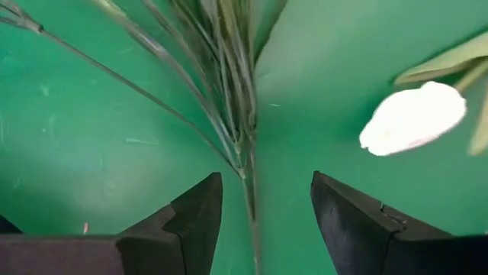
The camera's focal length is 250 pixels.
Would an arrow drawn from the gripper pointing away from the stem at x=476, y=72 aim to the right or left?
left
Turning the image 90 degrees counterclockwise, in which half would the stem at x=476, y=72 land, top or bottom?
top
